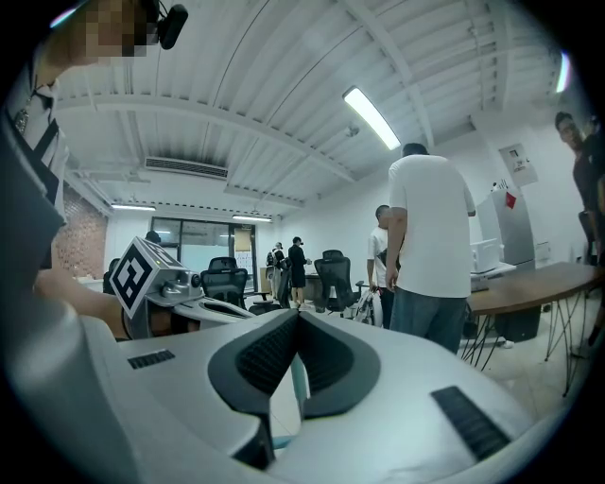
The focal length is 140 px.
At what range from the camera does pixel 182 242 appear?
3.635m

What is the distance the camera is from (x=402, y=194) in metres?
0.605

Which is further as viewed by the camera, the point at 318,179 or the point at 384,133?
the point at 318,179

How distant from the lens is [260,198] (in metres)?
3.412

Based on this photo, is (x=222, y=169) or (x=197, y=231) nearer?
(x=222, y=169)

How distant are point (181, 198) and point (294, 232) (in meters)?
3.375

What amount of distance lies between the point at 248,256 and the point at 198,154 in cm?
347.4

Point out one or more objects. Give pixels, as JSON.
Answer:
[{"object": "thin teal strip", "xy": [297, 388]}]

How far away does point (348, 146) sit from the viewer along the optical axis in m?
2.100

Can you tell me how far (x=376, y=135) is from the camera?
71.64 inches

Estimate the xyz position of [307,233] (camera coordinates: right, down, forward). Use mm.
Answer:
(269, -193, 4002)

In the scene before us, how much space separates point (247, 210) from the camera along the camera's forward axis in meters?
4.592

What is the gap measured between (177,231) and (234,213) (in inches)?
75.48

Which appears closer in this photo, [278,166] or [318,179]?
[278,166]

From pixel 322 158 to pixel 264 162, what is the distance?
105.0 cm

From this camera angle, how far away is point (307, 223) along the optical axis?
4.037 m

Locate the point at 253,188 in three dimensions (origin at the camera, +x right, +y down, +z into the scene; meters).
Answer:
(-1.064, -1.233, 3.242)

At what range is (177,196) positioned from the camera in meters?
2.945
